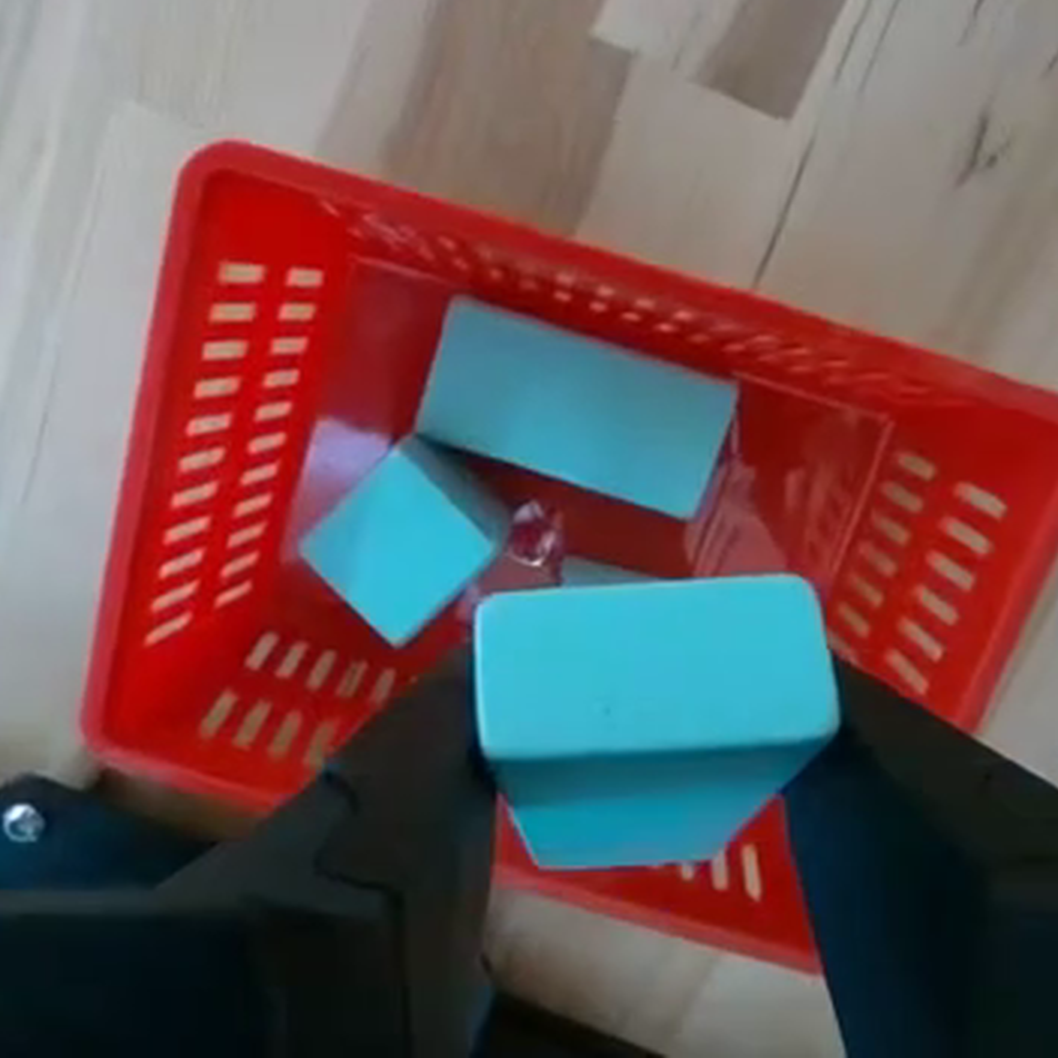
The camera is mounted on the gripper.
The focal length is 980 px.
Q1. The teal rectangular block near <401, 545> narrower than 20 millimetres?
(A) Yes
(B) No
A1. B

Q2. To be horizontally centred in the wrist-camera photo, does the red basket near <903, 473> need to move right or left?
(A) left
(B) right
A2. A

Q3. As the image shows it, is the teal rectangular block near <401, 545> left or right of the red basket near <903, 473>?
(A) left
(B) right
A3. A

